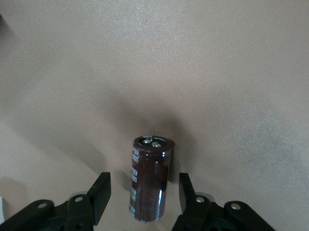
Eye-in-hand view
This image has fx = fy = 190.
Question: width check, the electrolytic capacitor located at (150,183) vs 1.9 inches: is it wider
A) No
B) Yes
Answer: A

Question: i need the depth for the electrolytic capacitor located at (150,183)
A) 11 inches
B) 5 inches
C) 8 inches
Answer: B

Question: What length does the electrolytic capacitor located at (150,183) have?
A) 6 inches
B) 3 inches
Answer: B

